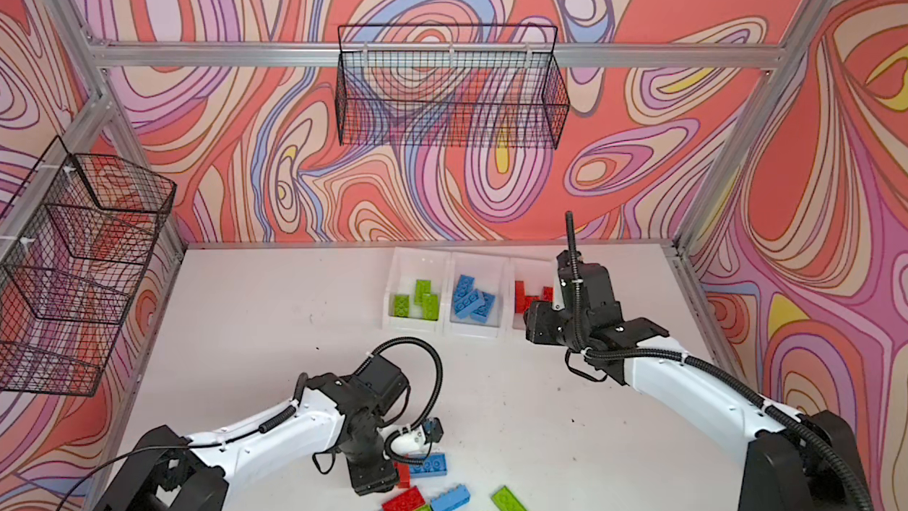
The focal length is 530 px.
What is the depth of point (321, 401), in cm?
61.7
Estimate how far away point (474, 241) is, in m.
1.285
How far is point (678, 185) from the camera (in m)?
1.178
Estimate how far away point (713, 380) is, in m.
0.546
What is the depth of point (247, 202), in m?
1.192
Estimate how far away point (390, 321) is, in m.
1.050
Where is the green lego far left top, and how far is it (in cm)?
(425, 298), 111.8 cm
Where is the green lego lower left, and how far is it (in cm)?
(430, 303), 111.2 cm
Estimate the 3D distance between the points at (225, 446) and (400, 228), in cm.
83.8
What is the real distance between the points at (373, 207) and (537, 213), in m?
0.380
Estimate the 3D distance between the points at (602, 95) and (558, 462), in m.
0.692
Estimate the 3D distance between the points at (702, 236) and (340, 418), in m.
1.028
